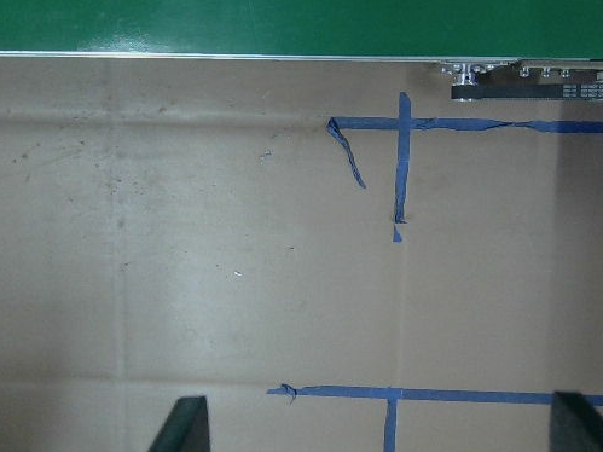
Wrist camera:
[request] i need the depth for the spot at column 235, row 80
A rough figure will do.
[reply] Approximately 0.48 meters
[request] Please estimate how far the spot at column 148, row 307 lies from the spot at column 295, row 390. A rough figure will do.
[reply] Approximately 0.15 meters
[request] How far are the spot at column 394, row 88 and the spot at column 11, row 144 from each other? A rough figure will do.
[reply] Approximately 0.34 meters
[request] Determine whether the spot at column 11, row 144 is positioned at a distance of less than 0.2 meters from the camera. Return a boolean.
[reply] False
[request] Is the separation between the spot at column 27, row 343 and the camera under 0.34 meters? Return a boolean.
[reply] False
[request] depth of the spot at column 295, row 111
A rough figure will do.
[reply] Approximately 0.48 meters
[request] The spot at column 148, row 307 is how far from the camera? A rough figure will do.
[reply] Approximately 0.52 meters
